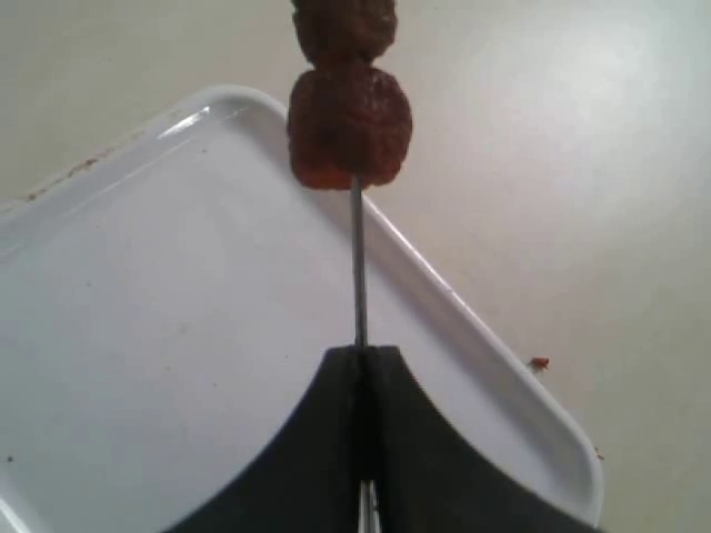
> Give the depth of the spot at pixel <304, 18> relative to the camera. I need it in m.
~0.111 m
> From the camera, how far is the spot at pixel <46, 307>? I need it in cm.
~20.9 cm
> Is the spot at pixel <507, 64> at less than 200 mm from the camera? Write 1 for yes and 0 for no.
0
